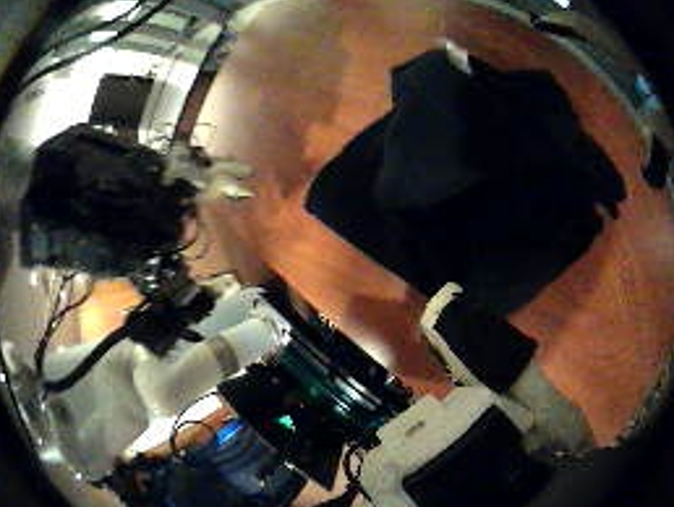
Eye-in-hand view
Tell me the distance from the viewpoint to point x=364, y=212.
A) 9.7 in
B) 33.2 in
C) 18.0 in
A
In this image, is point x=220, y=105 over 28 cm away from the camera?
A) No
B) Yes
B
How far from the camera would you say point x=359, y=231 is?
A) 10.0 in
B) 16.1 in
A
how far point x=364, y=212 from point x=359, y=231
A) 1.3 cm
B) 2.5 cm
B
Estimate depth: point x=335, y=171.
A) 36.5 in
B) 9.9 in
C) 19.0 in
B
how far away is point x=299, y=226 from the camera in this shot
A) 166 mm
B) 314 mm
B
